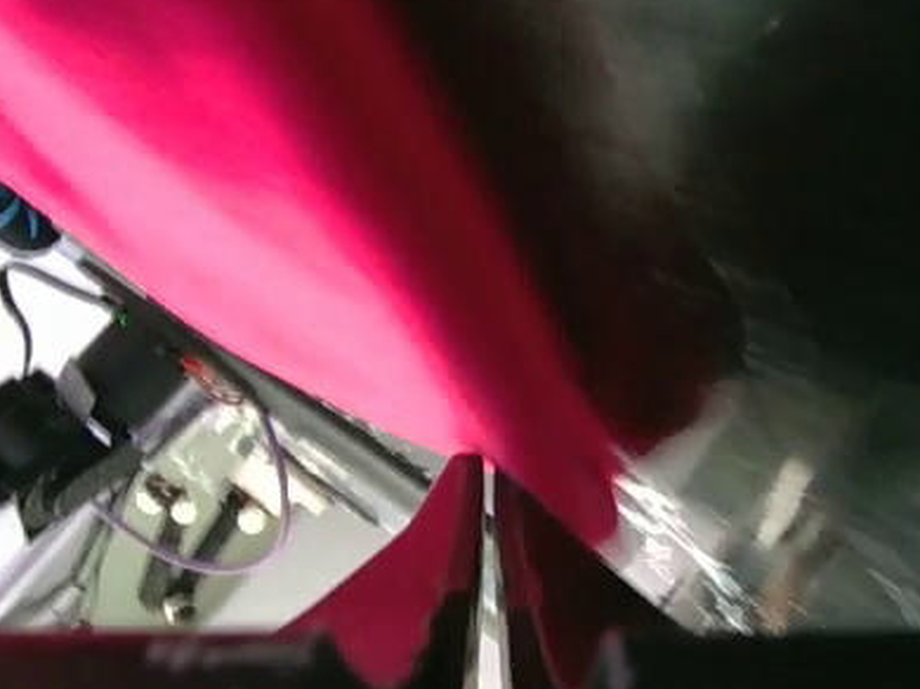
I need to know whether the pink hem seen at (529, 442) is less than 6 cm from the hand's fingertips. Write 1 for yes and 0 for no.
1
